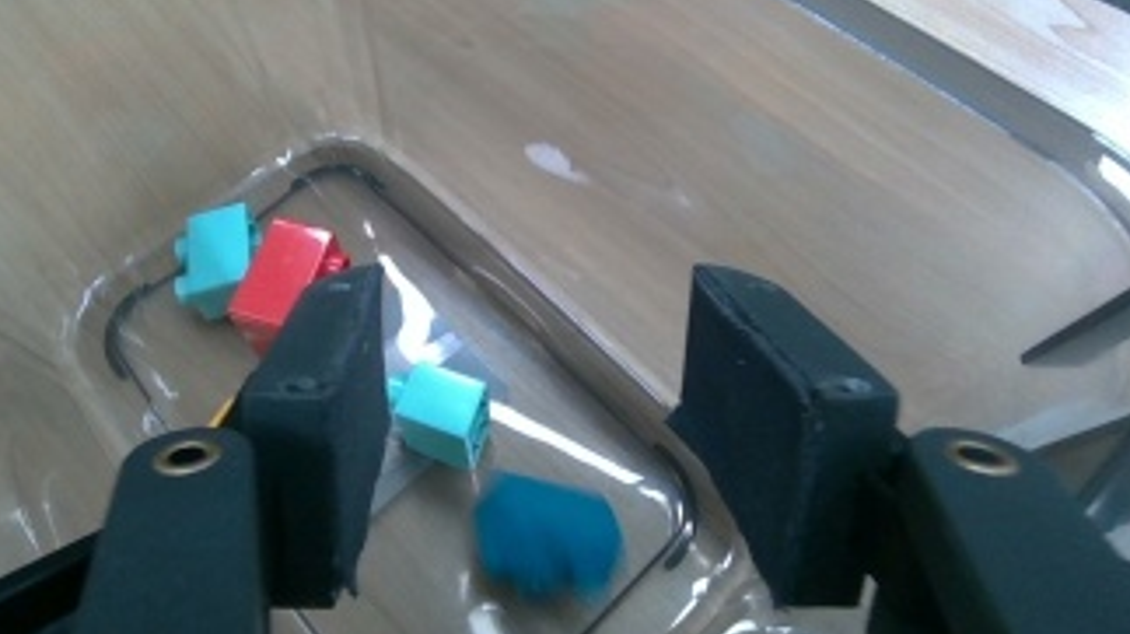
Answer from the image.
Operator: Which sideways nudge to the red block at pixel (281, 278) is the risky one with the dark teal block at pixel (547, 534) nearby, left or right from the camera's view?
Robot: right
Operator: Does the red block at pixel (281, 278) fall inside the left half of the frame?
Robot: yes
